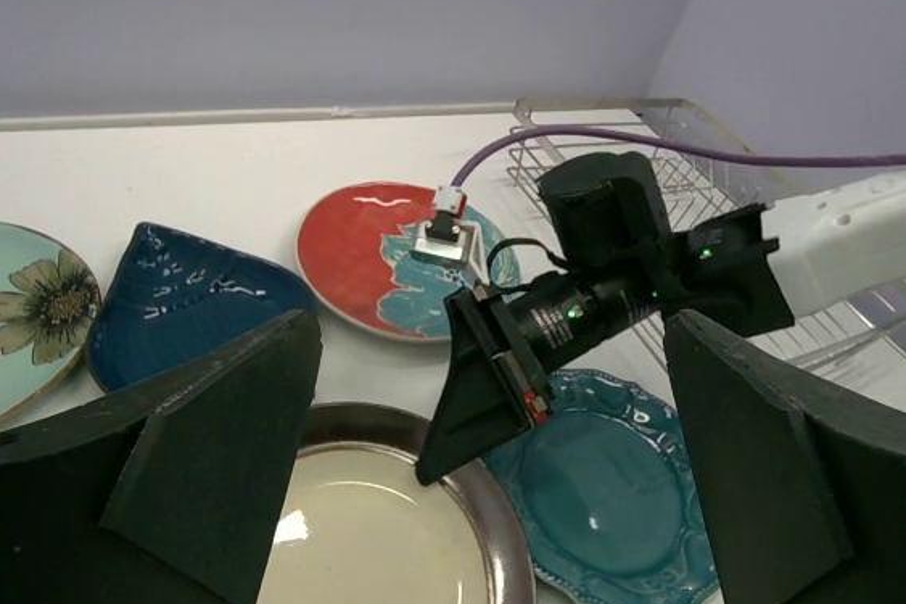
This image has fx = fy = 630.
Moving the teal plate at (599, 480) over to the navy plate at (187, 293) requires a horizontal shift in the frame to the left.
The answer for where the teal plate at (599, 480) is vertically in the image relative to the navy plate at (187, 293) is down.
